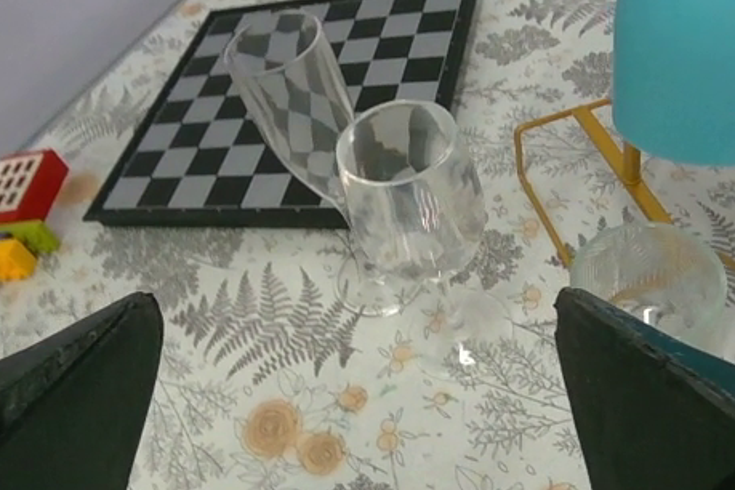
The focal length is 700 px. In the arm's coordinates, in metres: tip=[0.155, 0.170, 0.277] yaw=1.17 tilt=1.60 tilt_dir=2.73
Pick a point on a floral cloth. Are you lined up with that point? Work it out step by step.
Floral cloth: at (346, 477)
Going straight down, the gripper lands: below the image
Offset right in the image ≈ -0.093 m
Offset up in the image ≈ 0.077 m
Image right, in the arm's axes = (cos(yaw), sin(yaw)) = (cos(1.17), sin(1.17)) = (0.390, 0.921)
Image up, in the arm's axes = (-sin(yaw), cos(yaw)) = (-0.921, 0.390)
Move = offset right × image right + offset up × image up = -0.093 × (0.390, 0.921) + 0.077 × (-0.921, 0.390) = (-0.107, -0.056) m
Goal = tip + move = (0.155, 0.170) + (-0.107, -0.056) = (0.048, 0.114) m
Length of the move = √((-0.107)² + (-0.056)²) = 0.121 m
Lined up (within 0.02 m)? 0.121 ≥ 0.02, so no
